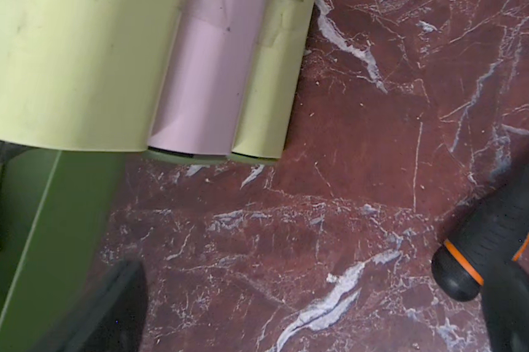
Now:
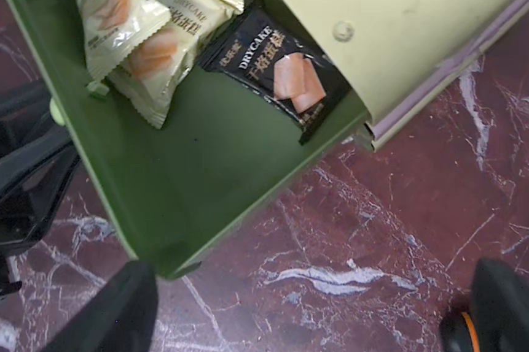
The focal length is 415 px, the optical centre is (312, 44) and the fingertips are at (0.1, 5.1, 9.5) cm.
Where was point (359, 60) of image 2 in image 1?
[1, 111]
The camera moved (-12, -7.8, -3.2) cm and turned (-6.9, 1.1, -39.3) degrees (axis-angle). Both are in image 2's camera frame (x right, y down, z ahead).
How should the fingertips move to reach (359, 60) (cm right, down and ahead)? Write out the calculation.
Same point in image 1: (1, 111)
Lens distortion: small
Corrected for the turn = (1, 111) rotated by (6.9, -1.1, 39.3) degrees = (29, -156)
Parallax in x = 29 - 359 = -330 px
Pixels from centre = 29 - 312 = -283 px
Depth = (focal length × move right - pixels from centre × move ahead) / parallax = (415 × (-12) - (-283) × (-3.2)) / (-330) = (-4980 - 905.6) / (-330) = -5885.6 / (-330) = 17.8 cm
Right of the camera = (x - centre x) × depth / focal length = (359 - 312) × 17.8 / 415 = 2.0 cm
Down from the camera = (y - centre y) × depth / focal length = (60 - 44) × 17.8 / 415 = 0.7 cm
Offset = (right, down, depth) - fingertips = (2.0, 0.7, 17.8) - (0.1, 5.1, 9.5) = (1.9, -4.4, 8.3) cm
Would closing now pinch that exact spot? no
